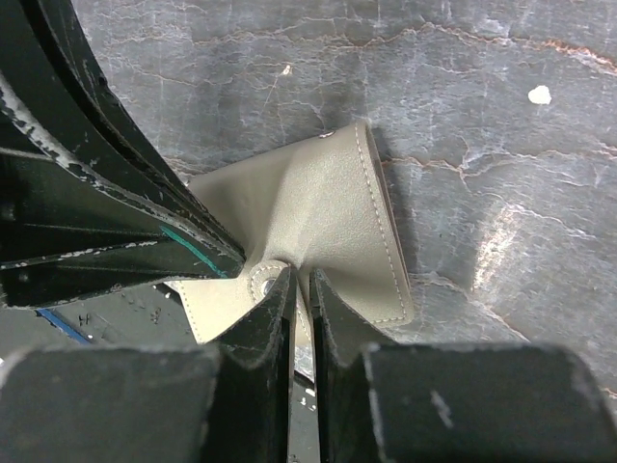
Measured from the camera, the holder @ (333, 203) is 5.7 inches away.
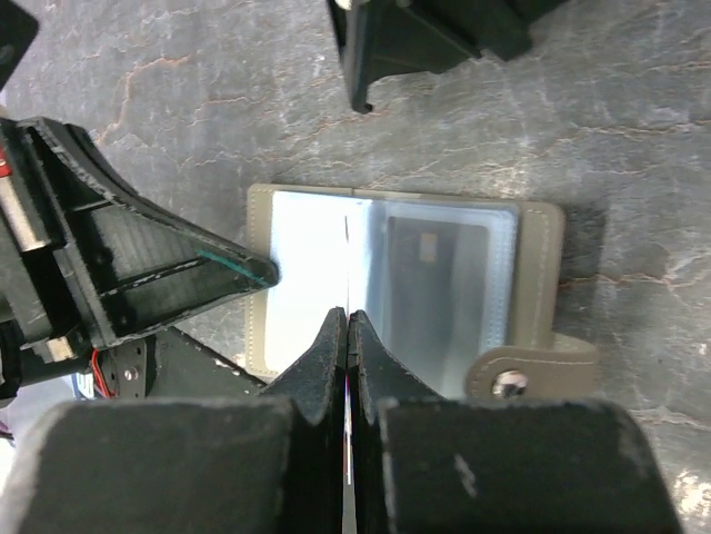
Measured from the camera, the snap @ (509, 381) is 4.7 inches away.
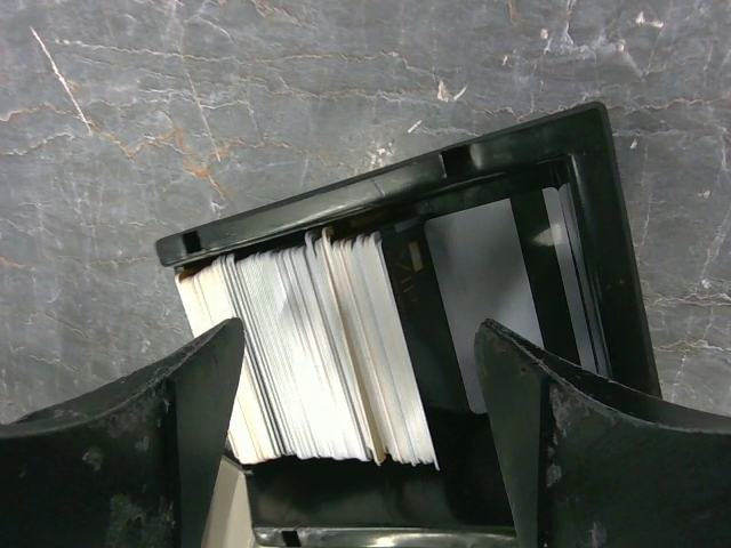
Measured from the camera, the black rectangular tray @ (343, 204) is 4.9 inches away.
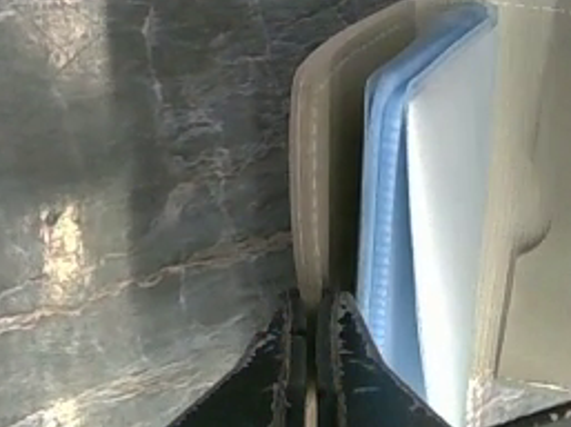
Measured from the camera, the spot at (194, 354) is 7.6 inches away.
